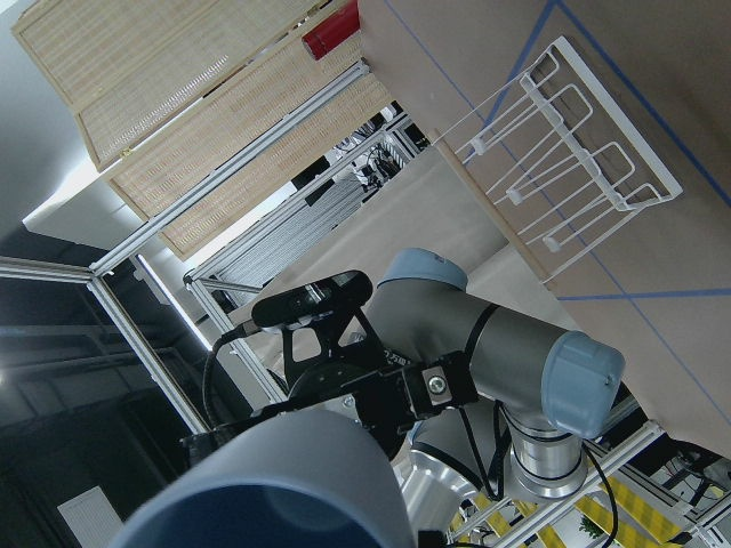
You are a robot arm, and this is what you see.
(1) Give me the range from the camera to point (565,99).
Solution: ~26.8 inches.
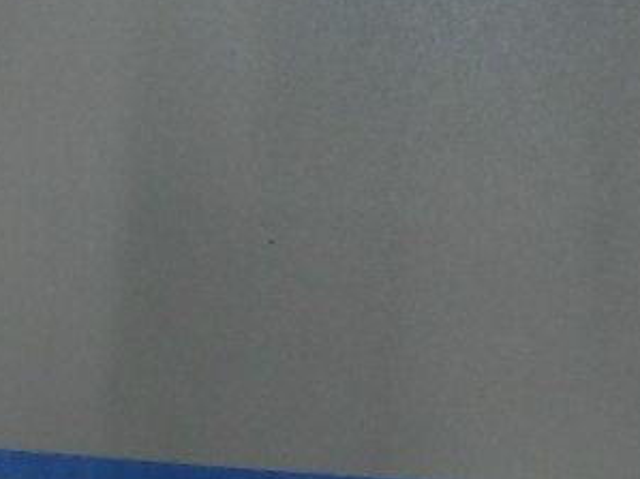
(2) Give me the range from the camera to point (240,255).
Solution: ~10.9 inches.
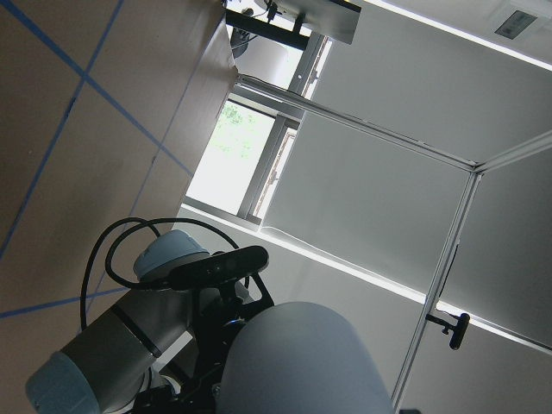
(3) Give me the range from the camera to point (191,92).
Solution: ~42.1 inches.
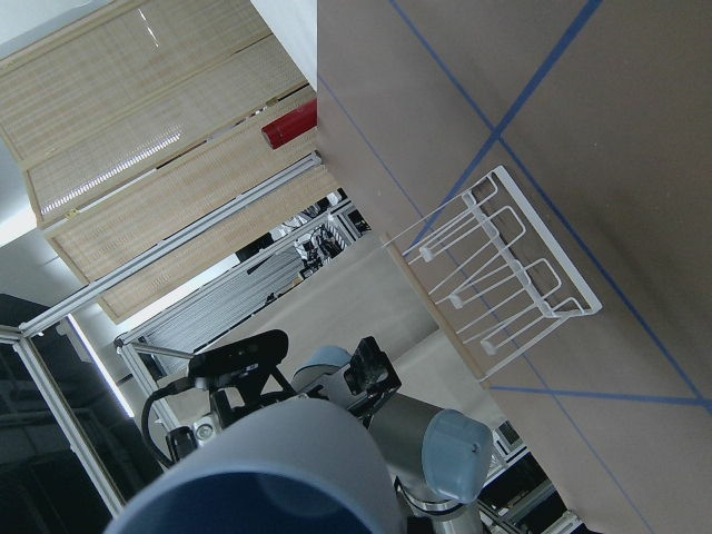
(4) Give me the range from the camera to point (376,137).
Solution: ~37.3 inches.
